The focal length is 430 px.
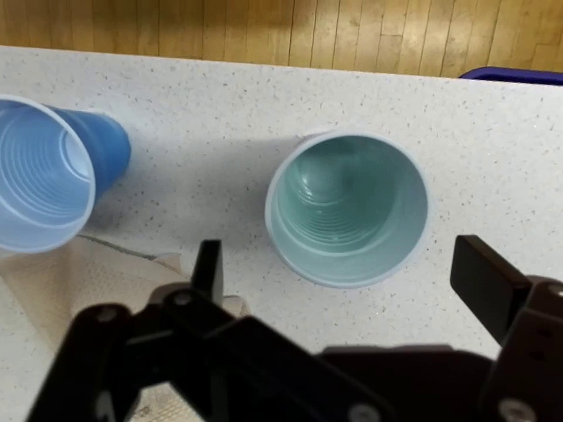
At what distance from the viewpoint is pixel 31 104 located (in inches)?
8.64

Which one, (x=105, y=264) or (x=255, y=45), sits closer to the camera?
(x=105, y=264)

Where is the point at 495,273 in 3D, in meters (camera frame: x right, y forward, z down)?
(0.064, 0.134, 0.019)

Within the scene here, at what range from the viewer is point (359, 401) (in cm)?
7.2

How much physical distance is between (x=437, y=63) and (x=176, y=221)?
960 mm

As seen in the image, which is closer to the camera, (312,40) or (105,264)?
(105,264)

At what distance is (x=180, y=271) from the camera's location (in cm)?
38.2

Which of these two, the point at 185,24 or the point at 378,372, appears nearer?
the point at 378,372

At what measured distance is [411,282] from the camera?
1.288 feet

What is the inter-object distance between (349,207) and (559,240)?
0.636 feet

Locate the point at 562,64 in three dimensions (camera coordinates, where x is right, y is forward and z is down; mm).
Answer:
(695, 1111, -363)

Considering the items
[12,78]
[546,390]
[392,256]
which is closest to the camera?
[546,390]

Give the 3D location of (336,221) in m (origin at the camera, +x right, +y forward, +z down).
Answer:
(0.041, 0.331, 0.008)

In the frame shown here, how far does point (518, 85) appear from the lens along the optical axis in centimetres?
34.5

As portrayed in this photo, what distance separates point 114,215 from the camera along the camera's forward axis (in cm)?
36.6

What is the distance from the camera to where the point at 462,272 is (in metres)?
0.156

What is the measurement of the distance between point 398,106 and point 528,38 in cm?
96.2

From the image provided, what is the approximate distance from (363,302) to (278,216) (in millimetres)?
168

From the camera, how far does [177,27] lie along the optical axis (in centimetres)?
106.9

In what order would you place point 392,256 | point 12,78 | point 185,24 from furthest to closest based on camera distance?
point 185,24 > point 12,78 > point 392,256

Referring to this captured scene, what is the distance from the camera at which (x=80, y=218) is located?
25.9 centimetres

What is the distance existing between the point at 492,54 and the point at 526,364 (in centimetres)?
119.9

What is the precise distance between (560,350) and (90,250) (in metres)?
0.344
